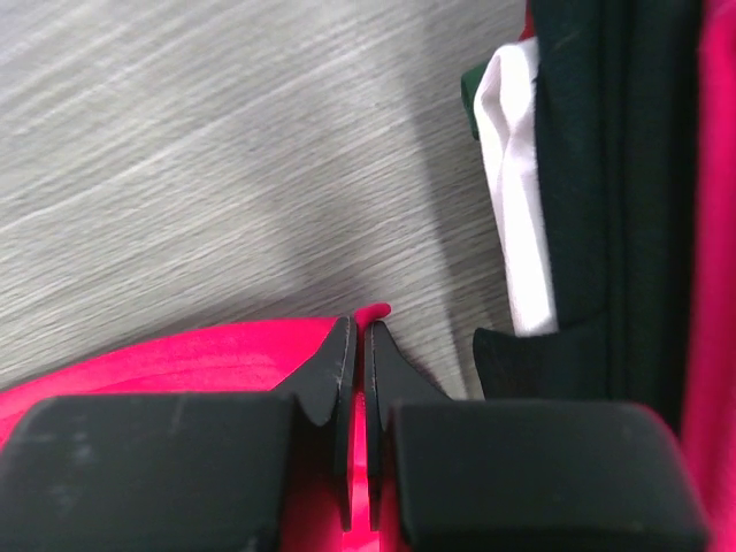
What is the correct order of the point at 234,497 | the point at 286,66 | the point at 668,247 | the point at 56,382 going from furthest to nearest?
1. the point at 56,382
2. the point at 286,66
3. the point at 668,247
4. the point at 234,497

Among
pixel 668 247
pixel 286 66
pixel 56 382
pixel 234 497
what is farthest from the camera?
pixel 56 382

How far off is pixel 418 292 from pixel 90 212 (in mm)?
137

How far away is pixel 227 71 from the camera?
0.17 m

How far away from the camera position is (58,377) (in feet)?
0.62

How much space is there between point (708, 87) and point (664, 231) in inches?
1.03

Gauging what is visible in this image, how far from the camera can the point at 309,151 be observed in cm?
17.0

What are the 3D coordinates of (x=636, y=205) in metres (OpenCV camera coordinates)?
(0.052, -0.014, 0.088)

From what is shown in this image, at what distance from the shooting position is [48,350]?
0.20 meters

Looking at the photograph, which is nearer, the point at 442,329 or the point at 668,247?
the point at 668,247

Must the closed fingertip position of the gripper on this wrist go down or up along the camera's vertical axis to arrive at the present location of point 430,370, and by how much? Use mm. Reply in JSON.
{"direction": "down", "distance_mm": 21}

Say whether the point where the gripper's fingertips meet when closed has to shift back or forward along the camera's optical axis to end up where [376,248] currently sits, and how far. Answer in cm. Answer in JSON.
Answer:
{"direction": "forward", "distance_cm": 2.5}

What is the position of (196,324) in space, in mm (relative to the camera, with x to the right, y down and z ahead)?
(-72, 21, 187)

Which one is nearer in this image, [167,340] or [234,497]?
[234,497]

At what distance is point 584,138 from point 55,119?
19.2 cm

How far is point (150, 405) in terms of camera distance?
35mm

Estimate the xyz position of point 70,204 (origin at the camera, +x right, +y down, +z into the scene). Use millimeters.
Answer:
(-122, -29, 182)

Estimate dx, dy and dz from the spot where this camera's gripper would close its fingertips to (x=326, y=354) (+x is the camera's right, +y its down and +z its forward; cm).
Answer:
(-0.8, 0.1, -4.2)

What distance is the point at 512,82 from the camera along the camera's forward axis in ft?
0.32

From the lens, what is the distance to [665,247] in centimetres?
8.6

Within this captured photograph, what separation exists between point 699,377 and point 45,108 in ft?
0.75

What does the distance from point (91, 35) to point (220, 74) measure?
52mm

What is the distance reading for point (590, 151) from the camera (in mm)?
91

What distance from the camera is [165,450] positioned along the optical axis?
0.106 feet

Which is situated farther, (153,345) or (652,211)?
(153,345)

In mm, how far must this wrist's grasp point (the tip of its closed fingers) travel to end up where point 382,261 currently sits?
36

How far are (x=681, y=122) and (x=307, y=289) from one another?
0.13m
